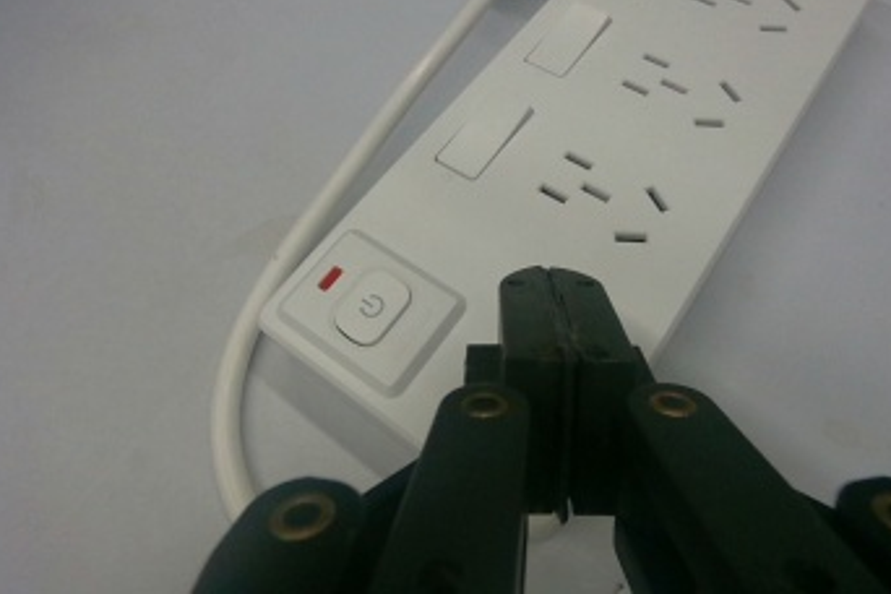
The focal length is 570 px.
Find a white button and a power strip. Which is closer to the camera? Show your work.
White button: at (371, 311), depth ≈ 13.3 cm
Power strip: at (673, 126), depth ≈ 15.5 cm
Compare the depths: 13.3 < 15.5
Answer: white button
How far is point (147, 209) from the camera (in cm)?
18.3
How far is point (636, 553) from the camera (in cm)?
6.9
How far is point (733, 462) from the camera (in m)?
0.060
